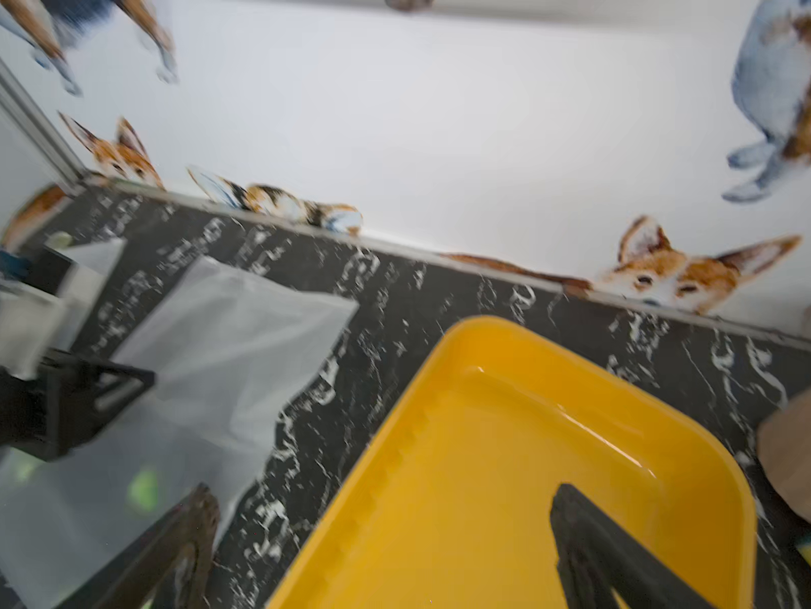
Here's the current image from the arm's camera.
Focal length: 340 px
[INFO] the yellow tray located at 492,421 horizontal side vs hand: right
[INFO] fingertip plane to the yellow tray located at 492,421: 197 mm
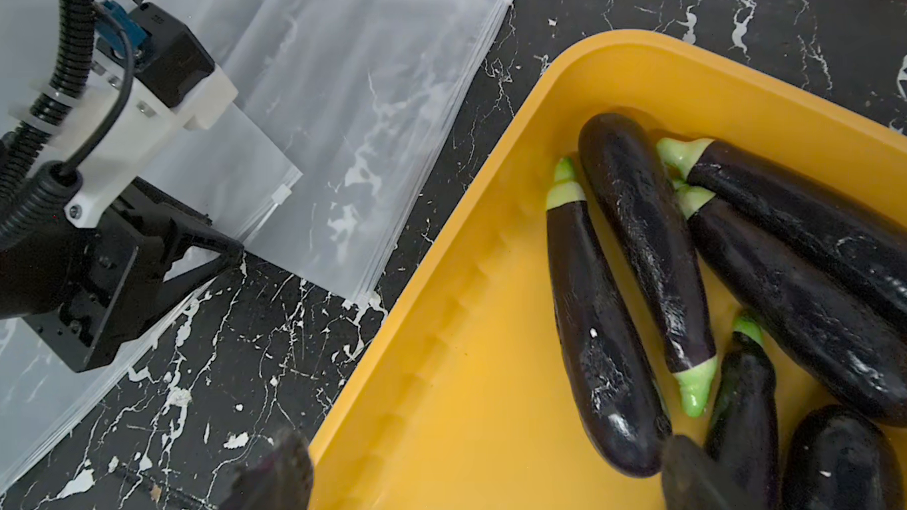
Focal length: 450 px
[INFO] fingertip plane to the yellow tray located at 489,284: 156 mm
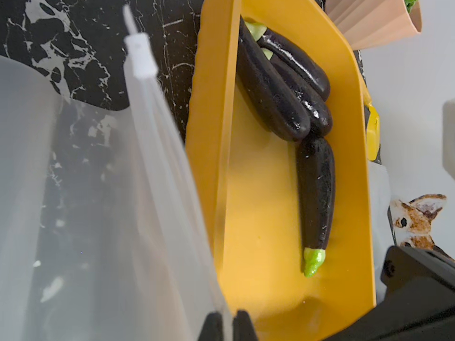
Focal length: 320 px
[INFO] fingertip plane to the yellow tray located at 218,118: 148 mm
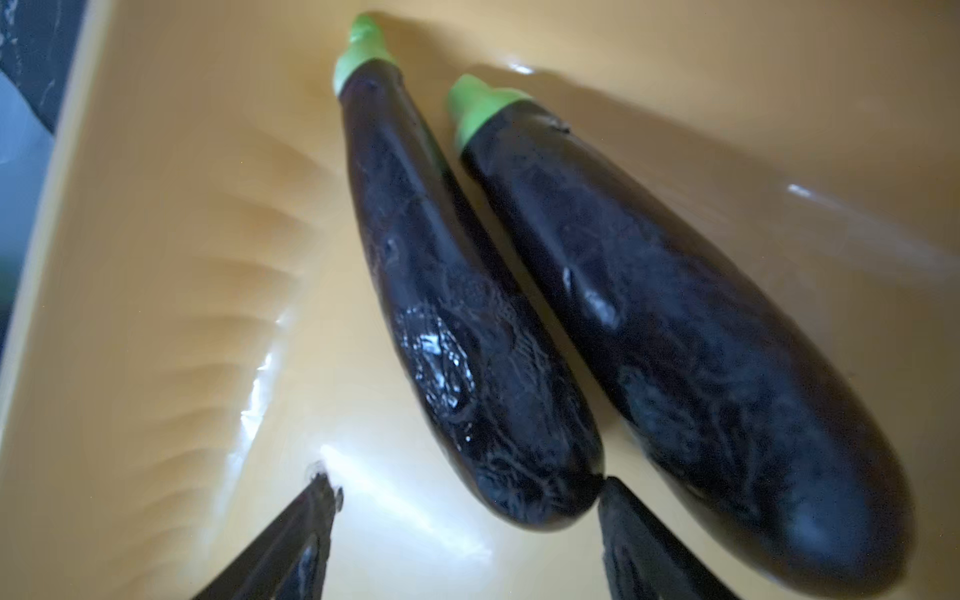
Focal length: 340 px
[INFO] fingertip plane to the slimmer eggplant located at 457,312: 7 mm
